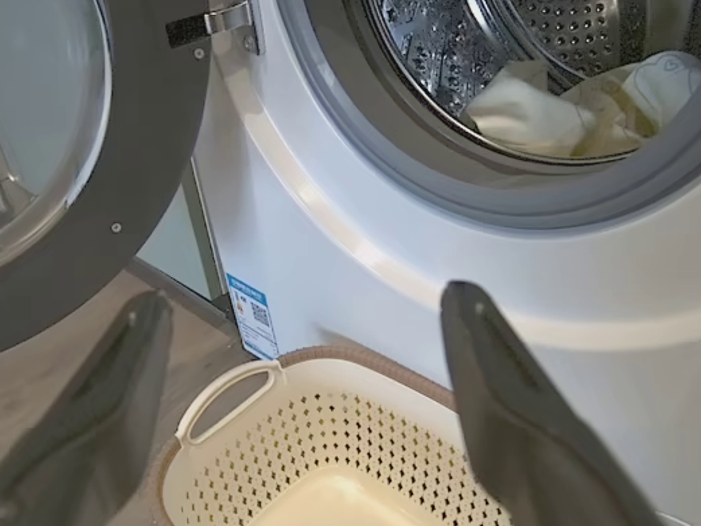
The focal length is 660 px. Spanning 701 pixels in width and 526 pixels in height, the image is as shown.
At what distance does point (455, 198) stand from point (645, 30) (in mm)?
338

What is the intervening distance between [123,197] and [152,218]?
35 millimetres

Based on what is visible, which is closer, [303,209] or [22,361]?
[303,209]

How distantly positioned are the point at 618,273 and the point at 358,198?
0.658ft

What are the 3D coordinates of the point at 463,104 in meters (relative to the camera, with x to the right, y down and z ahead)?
(0.093, -0.133, 0.550)

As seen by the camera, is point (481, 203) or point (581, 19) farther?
point (581, 19)

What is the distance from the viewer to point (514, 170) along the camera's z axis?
0.44 meters

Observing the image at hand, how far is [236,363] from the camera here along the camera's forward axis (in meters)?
0.81

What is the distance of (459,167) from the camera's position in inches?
18.12

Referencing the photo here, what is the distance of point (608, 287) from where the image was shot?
40.6cm

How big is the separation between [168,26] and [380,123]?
6.47 inches

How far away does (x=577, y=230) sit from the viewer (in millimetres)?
404

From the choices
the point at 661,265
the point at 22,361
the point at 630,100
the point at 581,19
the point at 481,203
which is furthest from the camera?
the point at 22,361

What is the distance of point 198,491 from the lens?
0.55m

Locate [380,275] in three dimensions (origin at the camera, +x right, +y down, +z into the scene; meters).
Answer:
(0.022, 0.009, 0.525)

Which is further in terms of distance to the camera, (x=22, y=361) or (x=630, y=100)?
(x=22, y=361)

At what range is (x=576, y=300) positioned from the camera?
42.9 centimetres

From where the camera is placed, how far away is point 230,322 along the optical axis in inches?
34.56

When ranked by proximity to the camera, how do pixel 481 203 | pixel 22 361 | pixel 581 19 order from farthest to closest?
pixel 22 361 > pixel 581 19 > pixel 481 203

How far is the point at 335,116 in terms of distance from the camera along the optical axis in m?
0.48

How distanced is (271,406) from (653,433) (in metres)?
0.31

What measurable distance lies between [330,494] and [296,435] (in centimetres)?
6.8

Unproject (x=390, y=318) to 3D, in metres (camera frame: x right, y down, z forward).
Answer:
(0.031, 0.045, 0.550)
